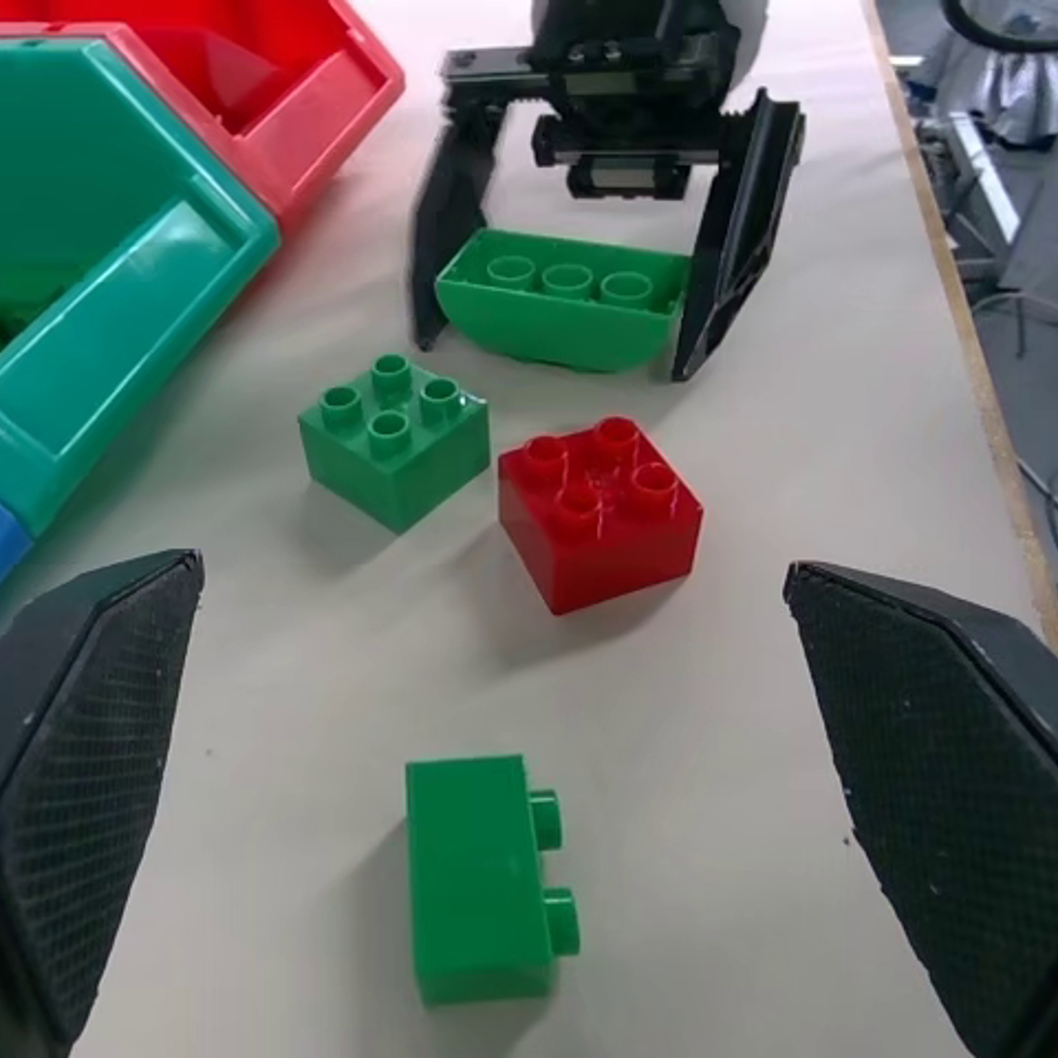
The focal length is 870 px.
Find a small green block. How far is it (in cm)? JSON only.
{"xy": [481, 904], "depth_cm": 12.5}
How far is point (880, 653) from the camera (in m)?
0.08
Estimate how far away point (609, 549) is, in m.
0.17
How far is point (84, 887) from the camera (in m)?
0.07
